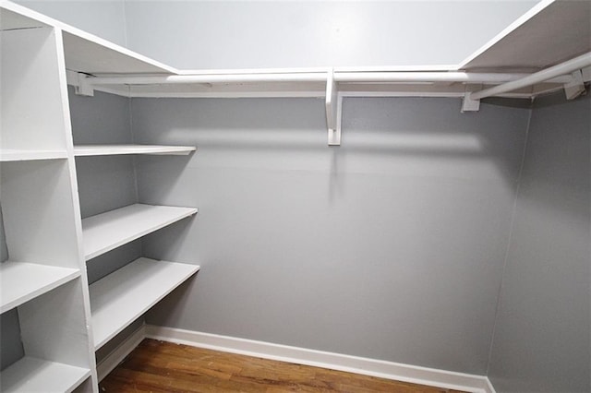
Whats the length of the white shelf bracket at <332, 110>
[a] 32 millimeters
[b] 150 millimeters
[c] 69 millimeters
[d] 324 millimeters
d
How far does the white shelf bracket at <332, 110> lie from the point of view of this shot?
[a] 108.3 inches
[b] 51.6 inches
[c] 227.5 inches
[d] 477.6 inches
b
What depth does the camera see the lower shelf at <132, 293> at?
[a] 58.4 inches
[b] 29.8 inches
a
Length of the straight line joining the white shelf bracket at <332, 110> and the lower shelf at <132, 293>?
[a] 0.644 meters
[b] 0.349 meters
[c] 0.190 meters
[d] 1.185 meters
d
